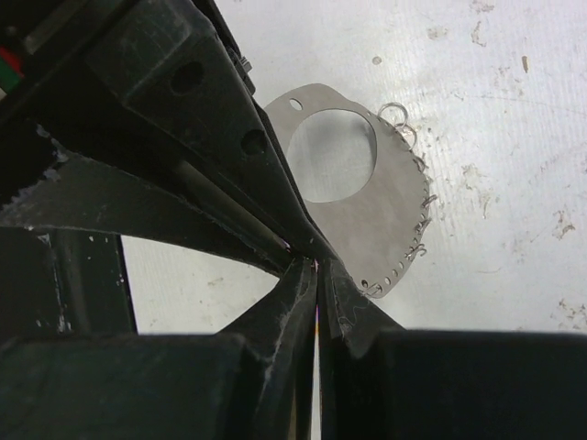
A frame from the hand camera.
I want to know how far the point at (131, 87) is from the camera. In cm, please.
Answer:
7.6
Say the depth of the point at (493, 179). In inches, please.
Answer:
11.3
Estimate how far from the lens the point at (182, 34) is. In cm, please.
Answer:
7.4
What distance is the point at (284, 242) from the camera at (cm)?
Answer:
14.5
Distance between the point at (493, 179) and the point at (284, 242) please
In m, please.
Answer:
0.212
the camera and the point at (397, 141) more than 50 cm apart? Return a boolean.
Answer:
false
